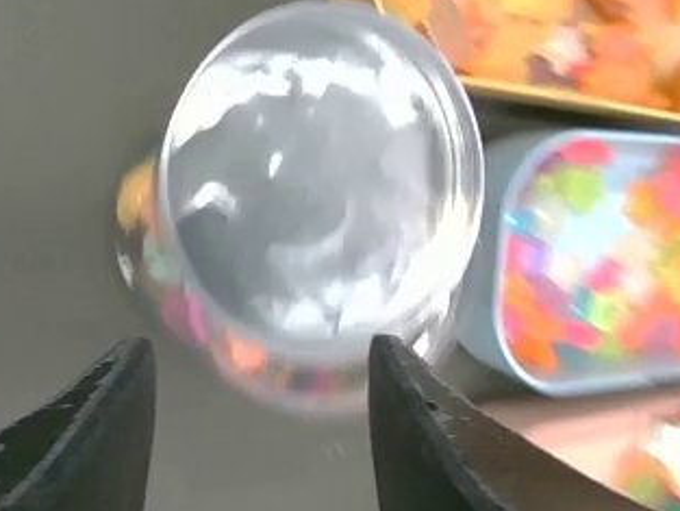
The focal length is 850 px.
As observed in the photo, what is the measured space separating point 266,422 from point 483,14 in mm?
179

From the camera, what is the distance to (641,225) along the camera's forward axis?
392 mm

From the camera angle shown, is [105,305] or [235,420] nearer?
[105,305]

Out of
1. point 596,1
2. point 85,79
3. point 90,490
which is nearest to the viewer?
point 90,490

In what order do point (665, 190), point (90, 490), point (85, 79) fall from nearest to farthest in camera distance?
point (90, 490), point (85, 79), point (665, 190)

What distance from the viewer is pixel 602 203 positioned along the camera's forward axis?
383 mm

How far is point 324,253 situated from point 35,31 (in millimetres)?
132

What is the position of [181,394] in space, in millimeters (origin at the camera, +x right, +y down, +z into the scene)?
(-59, 51, 313)

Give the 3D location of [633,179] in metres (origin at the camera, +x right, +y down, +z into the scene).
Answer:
(0.130, -0.034, 0.388)

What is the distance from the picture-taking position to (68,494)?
8.2 centimetres

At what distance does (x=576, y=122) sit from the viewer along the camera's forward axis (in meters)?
0.373

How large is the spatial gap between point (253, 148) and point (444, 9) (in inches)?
5.84

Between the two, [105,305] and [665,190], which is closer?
[105,305]

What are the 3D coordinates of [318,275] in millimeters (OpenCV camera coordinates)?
(-6, 5, 214)

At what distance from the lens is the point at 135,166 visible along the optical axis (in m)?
0.292

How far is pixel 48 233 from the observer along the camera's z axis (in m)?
0.282

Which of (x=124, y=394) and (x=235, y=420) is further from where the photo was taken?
(x=235, y=420)

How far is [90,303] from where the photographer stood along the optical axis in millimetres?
292

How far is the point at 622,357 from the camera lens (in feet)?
1.246

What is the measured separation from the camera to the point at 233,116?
196mm

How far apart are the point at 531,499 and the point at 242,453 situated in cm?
25.6

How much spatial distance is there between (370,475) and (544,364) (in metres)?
0.085

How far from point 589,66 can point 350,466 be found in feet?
0.624
